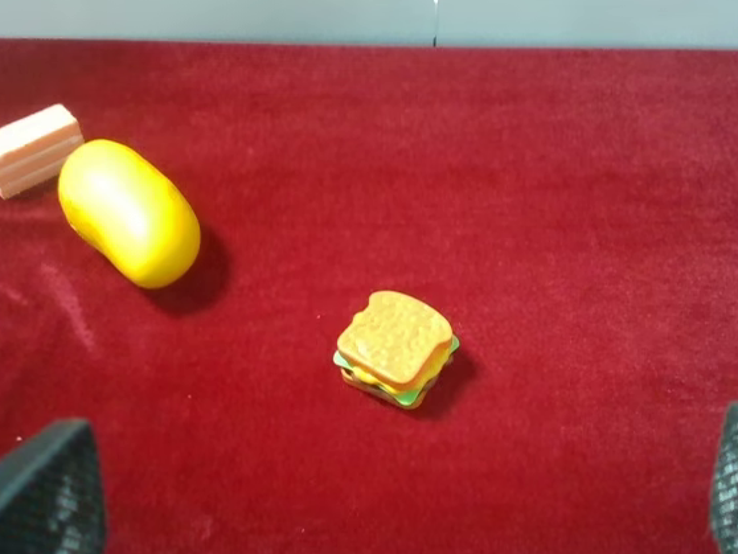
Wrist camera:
Operator: From the toy sandwich at pixel 397,345, how far is the mango at pixel 130,210? Tell me briefly.
Robot: It's about 6.8 inches.
Operator: Is the toy sandwich at pixel 397,345 in excess of 10 inches from the lens? Write 1 for yes and 0 for no.
Robot: 1
Operator: depth of the mango at pixel 130,210
Tell me briefly.
Robot: I'd estimate 18.3 inches.
Operator: The red table at pixel 593,210 — depth? Tell me briefly.
Robot: The camera is 20.8 inches from the red table at pixel 593,210.
Operator: The pink wafer block at pixel 25,150 closer than 12 inches to the lens? Write 1 for yes and 0 for no.
Robot: 0
Operator: Along the viewing direction, how far away is the surface at 516,394? Tell me briefly.
Robot: 17.2 inches.
